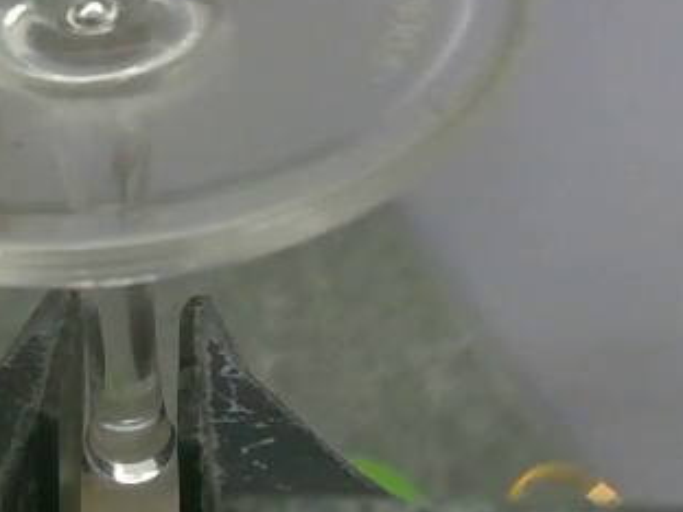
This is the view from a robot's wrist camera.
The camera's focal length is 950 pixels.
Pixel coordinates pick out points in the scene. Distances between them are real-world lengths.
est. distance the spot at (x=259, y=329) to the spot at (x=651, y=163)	15 inches.
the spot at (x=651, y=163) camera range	35 inches.
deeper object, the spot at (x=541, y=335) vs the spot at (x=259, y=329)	The spot at (x=541, y=335).
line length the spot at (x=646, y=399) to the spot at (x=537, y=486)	6 inches.
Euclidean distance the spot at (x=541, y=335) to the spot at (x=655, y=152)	8 inches.
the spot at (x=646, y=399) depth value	36 inches.
